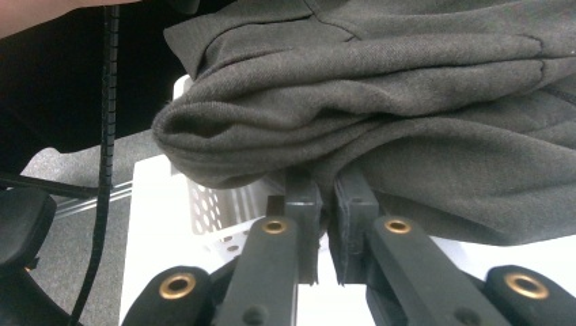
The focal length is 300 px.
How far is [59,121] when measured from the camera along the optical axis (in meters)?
1.31

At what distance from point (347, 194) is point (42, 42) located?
1.38 m

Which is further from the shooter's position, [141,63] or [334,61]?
[141,63]

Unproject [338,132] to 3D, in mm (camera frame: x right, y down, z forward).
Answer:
(16, -9, 90)

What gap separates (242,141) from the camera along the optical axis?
0.08 metres

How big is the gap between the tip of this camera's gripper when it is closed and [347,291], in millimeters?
151

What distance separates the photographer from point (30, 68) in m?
1.12

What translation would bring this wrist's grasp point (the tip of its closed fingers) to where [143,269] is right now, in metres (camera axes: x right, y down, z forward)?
(-0.141, 0.091, 0.156)

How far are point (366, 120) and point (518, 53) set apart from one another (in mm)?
49

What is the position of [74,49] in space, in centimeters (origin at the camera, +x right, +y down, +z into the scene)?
(-77.7, -41.1, 106.5)

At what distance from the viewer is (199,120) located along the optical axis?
8.3 cm

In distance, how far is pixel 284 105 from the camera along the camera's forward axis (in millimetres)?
82

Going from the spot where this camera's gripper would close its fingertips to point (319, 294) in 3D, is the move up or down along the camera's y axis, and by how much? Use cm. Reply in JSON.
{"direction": "down", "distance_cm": 9.5}

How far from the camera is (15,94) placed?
1.19 metres

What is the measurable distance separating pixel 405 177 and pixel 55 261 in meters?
1.42

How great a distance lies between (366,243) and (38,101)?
1.59 metres

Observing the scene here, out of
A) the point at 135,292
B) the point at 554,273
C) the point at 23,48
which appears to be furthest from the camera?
the point at 23,48

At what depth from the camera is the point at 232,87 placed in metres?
0.08

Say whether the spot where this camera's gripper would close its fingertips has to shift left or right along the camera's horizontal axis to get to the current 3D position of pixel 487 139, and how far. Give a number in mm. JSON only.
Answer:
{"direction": "right", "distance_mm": 52}

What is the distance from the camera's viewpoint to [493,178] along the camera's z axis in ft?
0.31

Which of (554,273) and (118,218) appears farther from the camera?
(118,218)

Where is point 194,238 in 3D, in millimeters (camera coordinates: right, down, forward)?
(-57, 46, 180)

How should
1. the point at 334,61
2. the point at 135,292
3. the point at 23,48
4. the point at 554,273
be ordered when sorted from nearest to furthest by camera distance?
the point at 334,61
the point at 554,273
the point at 135,292
the point at 23,48

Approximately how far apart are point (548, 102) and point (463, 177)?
0.130 ft

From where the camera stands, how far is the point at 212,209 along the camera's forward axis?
0.820 feet

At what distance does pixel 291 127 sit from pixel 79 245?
1.38 metres

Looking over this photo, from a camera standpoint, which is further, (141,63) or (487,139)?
(141,63)
